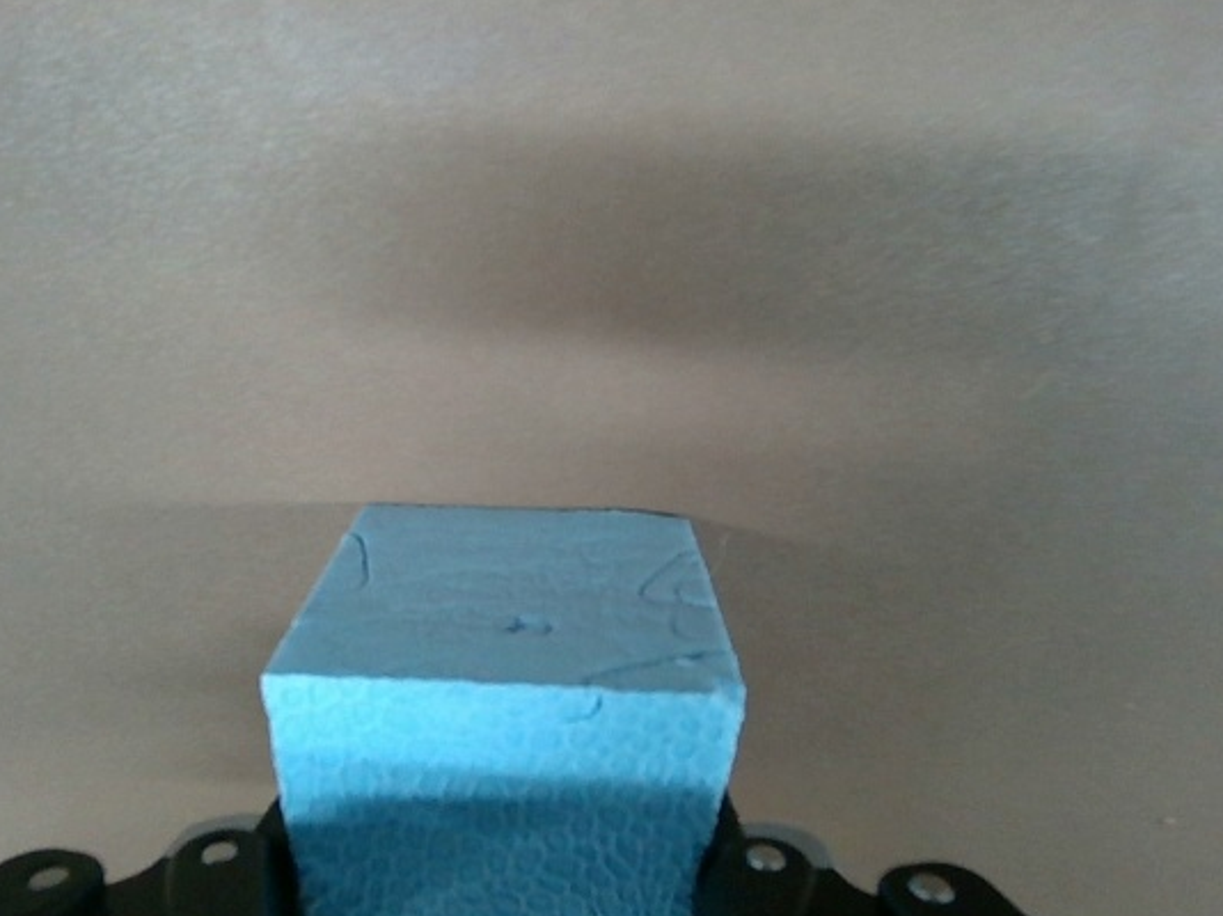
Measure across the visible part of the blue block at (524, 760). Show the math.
Physical size ≈ 5.8 cm
Edge pixels: (275, 760), (731, 760)
Size in pixels = 731 − 275 = 456 px
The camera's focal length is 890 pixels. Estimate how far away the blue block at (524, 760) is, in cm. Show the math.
Depth = focal length × physical size / size in pixels = 890 × 5.8 / 456 = 11.3 cm
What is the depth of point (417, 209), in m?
0.139
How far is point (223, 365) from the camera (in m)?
0.146
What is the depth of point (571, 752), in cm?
11.2
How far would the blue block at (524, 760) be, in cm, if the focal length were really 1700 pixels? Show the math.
Depth = focal length × physical size / size in pixels = 1700 × 5.8 / 456 = 21.6 cm
